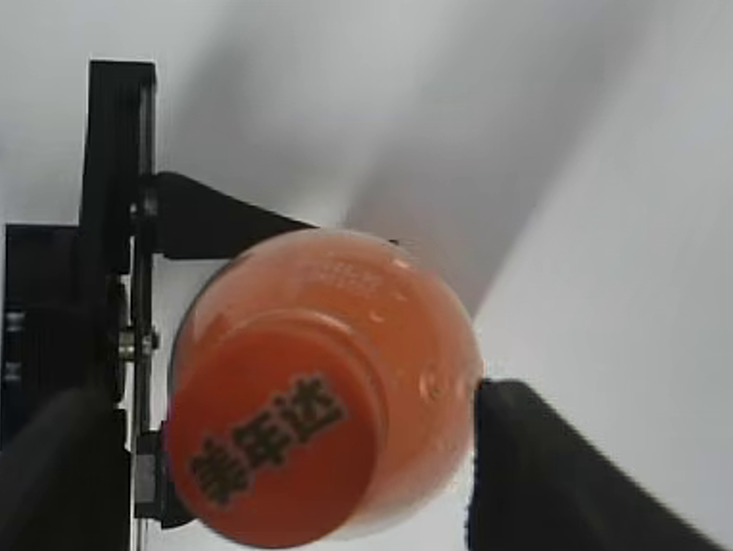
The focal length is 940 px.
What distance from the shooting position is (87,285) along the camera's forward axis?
240mm

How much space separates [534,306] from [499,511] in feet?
0.825

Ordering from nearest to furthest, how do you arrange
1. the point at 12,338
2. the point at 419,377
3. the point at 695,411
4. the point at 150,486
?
the point at 419,377 < the point at 12,338 < the point at 150,486 < the point at 695,411

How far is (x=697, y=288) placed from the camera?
1.142ft

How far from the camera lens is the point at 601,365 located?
0.352 meters

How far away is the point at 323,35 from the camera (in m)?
0.360

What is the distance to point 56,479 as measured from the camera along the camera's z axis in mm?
94

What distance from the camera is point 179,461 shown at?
0.125 metres

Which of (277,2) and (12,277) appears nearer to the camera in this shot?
(12,277)

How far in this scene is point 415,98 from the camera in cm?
35.7

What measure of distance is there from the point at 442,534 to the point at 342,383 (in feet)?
0.825

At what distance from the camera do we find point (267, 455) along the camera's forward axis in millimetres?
122

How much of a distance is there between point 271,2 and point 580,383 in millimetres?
185

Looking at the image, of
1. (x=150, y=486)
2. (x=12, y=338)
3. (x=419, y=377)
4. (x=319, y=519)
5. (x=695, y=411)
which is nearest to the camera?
(x=319, y=519)

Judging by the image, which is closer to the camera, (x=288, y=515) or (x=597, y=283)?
(x=288, y=515)

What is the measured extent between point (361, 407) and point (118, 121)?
168 mm

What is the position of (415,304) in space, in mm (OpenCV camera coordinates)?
(9, 5, 169)

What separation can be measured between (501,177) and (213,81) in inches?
4.61

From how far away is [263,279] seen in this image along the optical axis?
16.6 cm

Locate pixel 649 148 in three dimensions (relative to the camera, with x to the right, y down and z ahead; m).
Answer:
(0.102, -0.046, 0.349)

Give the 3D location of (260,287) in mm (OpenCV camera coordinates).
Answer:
(-19, 2, 163)

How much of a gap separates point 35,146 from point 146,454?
0.167m

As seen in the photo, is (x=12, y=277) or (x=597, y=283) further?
(x=597, y=283)
